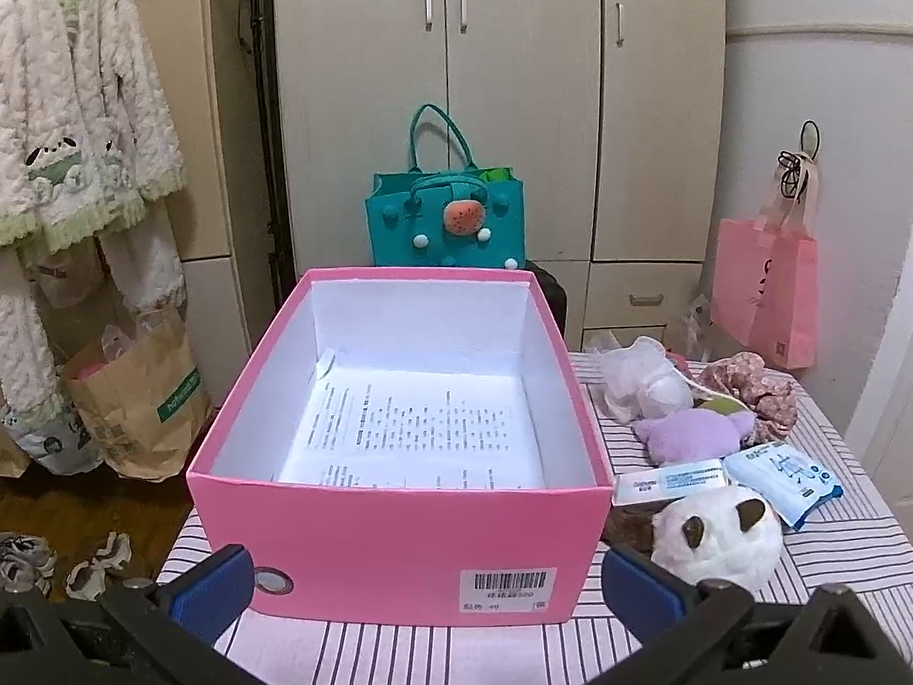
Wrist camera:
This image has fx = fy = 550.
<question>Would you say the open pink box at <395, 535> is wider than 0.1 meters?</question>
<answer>Yes.</answer>
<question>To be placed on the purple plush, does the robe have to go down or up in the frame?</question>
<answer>Down.</answer>
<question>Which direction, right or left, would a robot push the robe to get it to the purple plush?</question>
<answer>Right.</answer>
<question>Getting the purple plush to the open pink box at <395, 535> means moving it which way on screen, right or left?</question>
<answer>Left.</answer>
